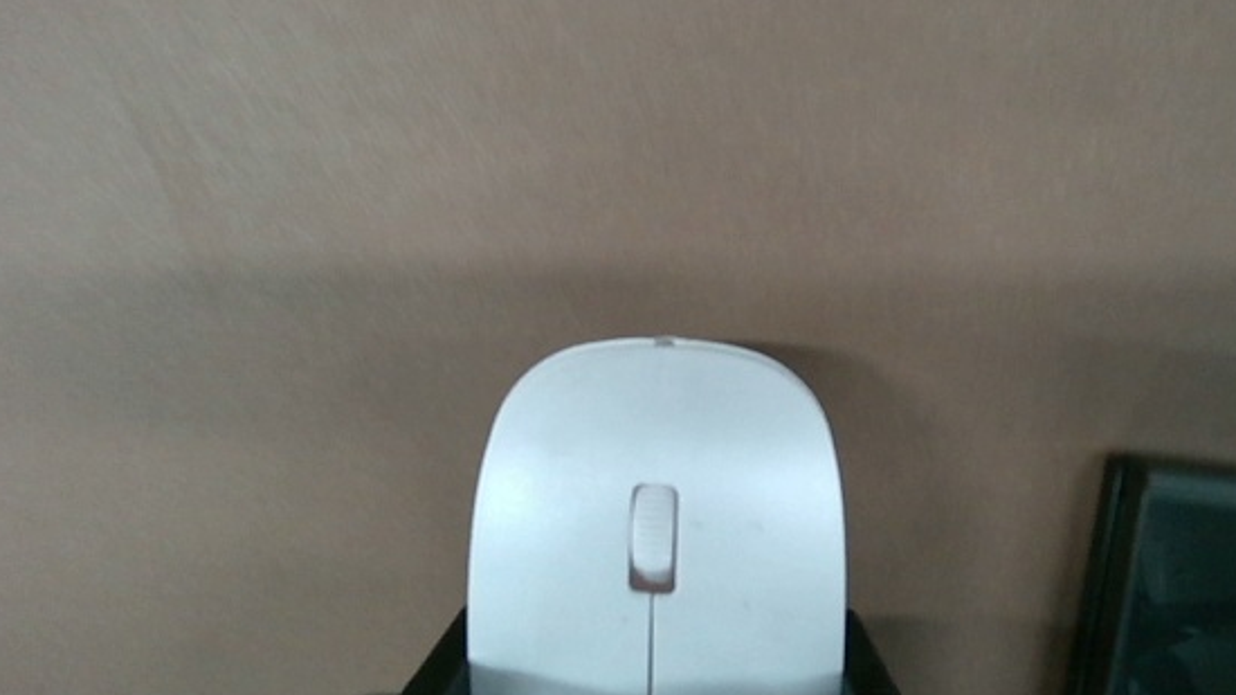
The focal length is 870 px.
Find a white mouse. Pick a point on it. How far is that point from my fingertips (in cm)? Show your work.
Where the fingertips would meet: pixel (660, 681), depth ≈ 16.4 cm
White mouse: pixel (659, 588), depth ≈ 12.3 cm
Ahead = object depth - fingertip depth = 12.3 - 16.4 = -4.1 cm
Right of the fingertips ≈ 0.2 cm
Down from the fingertips ≈ -2.9 cm
Straight-line distance = √(ahead² + right² + down²) = √((-4.1)² + 0.2² + (-2.9)²) = 5.0 cm
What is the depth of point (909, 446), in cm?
15.1
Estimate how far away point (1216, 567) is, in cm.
13.3
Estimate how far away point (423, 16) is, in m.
0.147
